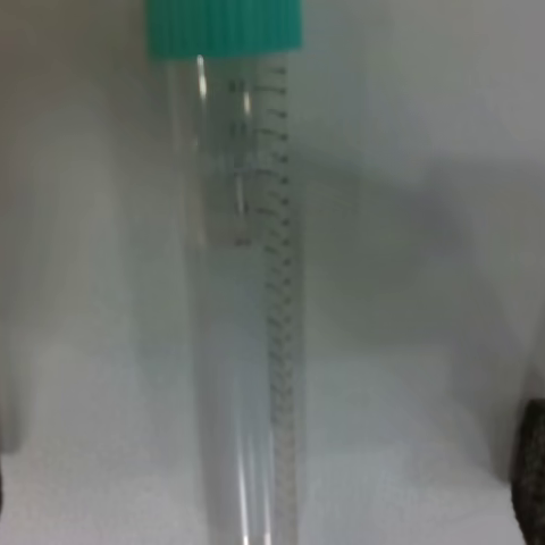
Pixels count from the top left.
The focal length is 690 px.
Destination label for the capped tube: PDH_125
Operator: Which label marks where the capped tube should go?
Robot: The capped tube should go to the spot labelled PDH_125.
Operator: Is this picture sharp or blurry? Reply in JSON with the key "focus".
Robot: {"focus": "blurry"}
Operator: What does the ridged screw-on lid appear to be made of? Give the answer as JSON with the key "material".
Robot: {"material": "plastic"}
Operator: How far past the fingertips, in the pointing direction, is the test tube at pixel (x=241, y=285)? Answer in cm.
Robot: 1.8
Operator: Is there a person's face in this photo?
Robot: No, there is no face in the photo.
